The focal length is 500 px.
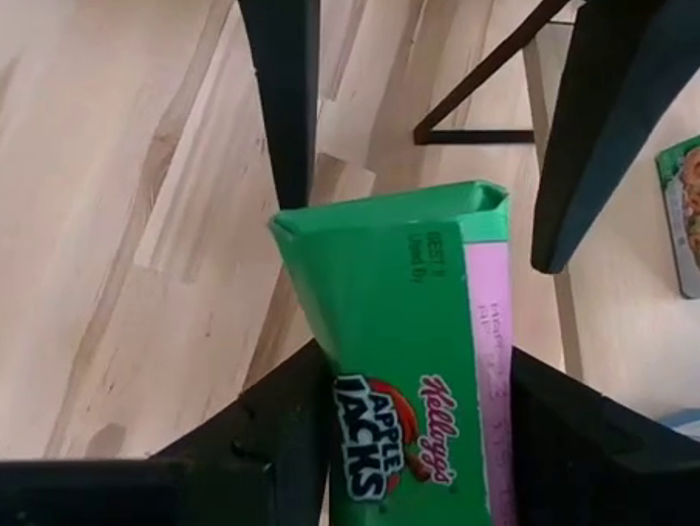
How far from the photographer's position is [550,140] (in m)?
0.122

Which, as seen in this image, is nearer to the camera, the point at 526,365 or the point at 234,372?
the point at 526,365

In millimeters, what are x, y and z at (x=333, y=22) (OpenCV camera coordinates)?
(-12, -178, 373)

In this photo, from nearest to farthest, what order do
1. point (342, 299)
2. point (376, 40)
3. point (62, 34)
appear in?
point (342, 299) < point (62, 34) < point (376, 40)

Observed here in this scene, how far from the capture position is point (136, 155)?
12.75 inches

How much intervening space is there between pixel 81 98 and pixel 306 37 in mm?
281

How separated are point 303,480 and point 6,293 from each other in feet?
0.961

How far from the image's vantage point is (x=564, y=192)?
0.109 metres

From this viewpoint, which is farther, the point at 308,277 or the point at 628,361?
the point at 628,361

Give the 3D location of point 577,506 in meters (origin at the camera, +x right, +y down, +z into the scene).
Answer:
(0.029, 0.032, 0.064)

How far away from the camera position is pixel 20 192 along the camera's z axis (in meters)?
0.304

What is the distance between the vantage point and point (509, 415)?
0.082 m

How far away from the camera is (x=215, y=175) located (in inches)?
13.18

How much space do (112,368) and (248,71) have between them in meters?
0.214

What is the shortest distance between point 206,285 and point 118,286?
0.052m

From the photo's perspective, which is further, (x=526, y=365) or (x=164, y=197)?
(x=164, y=197)

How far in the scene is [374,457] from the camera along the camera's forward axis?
8.5 centimetres

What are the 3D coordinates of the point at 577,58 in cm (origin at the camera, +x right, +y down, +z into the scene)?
(5.5, -4.9, 11.9)

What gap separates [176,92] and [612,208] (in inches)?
10.79

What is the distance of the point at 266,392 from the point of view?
0.252 ft

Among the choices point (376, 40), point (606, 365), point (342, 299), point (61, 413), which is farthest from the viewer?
point (376, 40)

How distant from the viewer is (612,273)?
22.4 cm

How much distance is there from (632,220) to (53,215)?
12.63 inches
